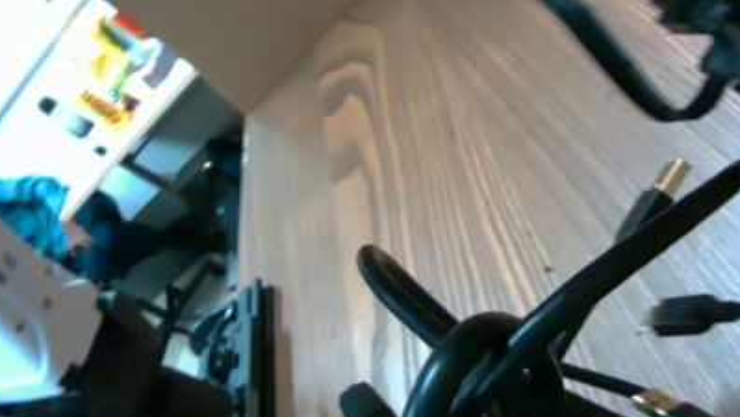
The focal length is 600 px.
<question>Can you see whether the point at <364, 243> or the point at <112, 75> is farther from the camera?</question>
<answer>The more distant is the point at <112, 75>.</answer>
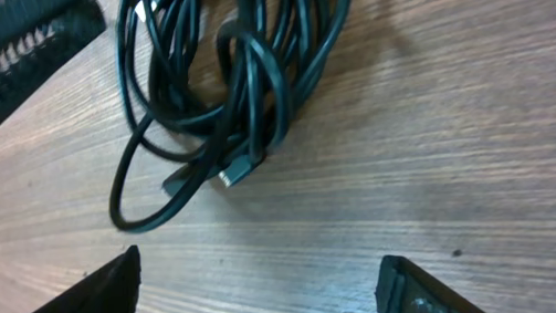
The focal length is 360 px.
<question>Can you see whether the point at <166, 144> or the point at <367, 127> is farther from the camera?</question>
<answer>The more distant is the point at <166, 144>.</answer>
